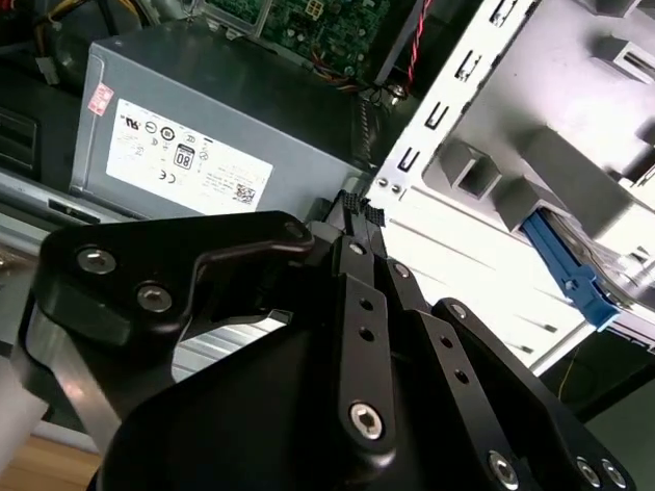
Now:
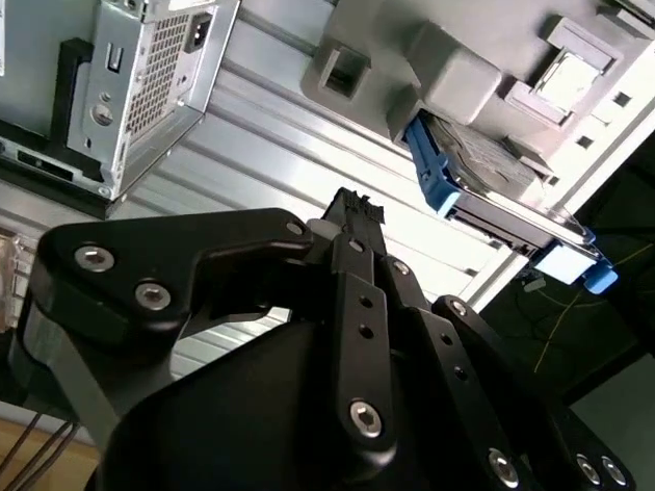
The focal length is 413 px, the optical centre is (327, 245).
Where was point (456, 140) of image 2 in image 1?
[582, 243]
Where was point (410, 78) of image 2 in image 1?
[522, 171]
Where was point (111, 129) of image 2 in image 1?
hidden
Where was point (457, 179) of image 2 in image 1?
[608, 294]
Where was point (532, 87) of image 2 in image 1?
[634, 182]
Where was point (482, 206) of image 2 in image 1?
[629, 318]
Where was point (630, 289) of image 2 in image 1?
hidden
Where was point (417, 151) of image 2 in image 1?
[546, 250]
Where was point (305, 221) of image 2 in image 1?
hidden
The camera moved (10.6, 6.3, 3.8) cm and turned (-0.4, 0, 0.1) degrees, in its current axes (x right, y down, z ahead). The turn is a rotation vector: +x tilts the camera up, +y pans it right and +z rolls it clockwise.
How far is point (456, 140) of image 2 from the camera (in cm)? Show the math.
Match in image 1: (582, 243)
Lens distortion: small
Without the rotation = (582, 243) rotated by (0.4, 0, -0.1) degrees = (582, 240)
Shift in x = 582 - 456 = 126 px
Pixels from centre = 582 - 327 = 255 px
Depth = (focal length * move right - pixels from centre * move ahead) / shift = (413 * 10.6 - 255 * 3.8) / 126 = (4377.8 - 969) / 126 = 3408.8 / 126 = 27.1 cm
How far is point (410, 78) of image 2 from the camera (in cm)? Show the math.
Match in image 1: (522, 171)
Lens distortion: small
Without the rotation = (522, 171) rotated by (0.4, 0, -0.1) degrees = (522, 168)
Shift in x = 522 - 410 = 112 px
Pixels from centre = 522 - 327 = 195 px
Depth = (focal length * move right - pixels from centre * move ahead) / shift = (413 * 10.6 - 195 * 3.8) / 112 = (4377.8 - 741) / 112 = 3636.8 / 112 = 32.5 cm
